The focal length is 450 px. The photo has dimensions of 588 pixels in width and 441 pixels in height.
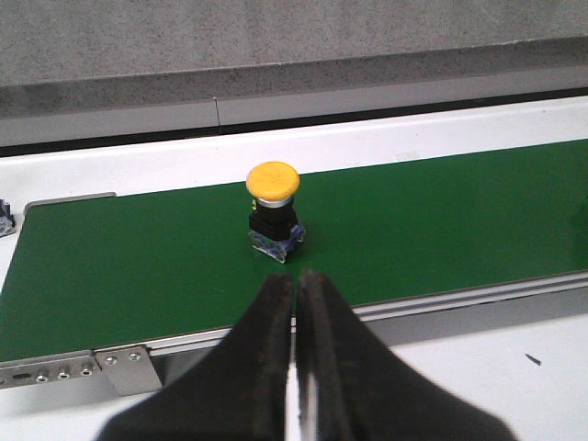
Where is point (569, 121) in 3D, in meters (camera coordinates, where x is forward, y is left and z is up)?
(0.600, -0.362, 0.104)

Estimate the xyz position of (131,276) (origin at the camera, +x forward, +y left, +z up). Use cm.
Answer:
(34.9, 12.6, -5.8)

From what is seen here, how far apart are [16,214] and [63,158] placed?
0.306 feet

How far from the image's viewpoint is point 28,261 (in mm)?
359

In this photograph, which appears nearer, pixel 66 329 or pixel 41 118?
pixel 66 329

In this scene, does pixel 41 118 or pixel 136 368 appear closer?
pixel 136 368

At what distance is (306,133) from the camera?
584 millimetres

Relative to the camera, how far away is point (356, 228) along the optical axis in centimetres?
38.2

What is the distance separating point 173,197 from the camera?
1.341 feet

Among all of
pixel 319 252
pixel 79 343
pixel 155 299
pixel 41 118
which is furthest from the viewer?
pixel 41 118

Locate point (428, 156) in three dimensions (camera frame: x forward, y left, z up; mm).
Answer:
(552, -164, 53)

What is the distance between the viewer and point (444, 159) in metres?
0.44

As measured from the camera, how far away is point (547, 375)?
1.191 ft

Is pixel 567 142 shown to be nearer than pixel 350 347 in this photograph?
No

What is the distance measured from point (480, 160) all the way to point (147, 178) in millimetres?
362

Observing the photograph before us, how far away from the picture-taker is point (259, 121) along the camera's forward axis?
0.59 metres

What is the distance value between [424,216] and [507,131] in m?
0.28

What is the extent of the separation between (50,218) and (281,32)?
1.146 ft

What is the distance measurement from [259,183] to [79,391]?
0.726ft

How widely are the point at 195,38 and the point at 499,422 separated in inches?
22.50

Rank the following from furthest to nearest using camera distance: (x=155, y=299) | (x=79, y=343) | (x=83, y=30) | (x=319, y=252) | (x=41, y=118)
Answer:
(x=83, y=30) > (x=41, y=118) > (x=319, y=252) > (x=155, y=299) > (x=79, y=343)

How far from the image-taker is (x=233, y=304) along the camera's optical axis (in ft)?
1.08

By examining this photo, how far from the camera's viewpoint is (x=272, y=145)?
568 mm
